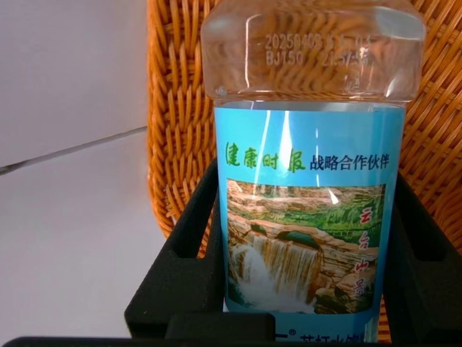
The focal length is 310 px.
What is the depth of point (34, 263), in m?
0.205
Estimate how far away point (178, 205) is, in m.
0.229
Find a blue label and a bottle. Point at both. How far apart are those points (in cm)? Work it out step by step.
Blue label: at (309, 160), depth ≈ 7.8 cm
Bottle: at (313, 60), depth ≈ 7.6 cm
Gap across the image ≈ 2.4 cm
Depth gap = 7.8 − 7.6 = 0.2 cm
Total distance = √(gap across the image² + depth gap²) = √(2.4² + 0.2²) = 2.4 cm
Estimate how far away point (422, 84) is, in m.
0.157
